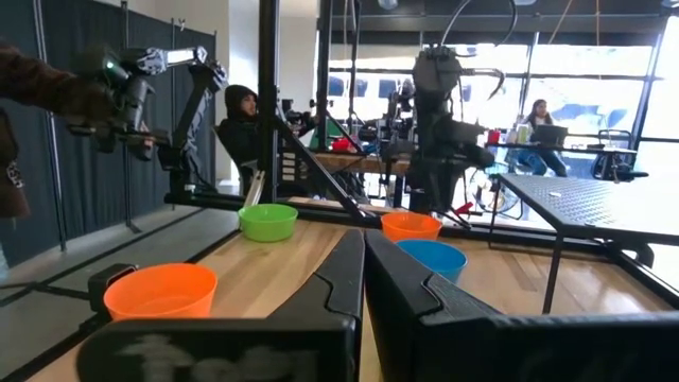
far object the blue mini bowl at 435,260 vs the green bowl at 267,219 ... the green bowl
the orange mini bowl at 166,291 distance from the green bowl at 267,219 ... 30 centimetres
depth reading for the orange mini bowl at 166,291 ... 44 centimetres
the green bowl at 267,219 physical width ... 11 centimetres
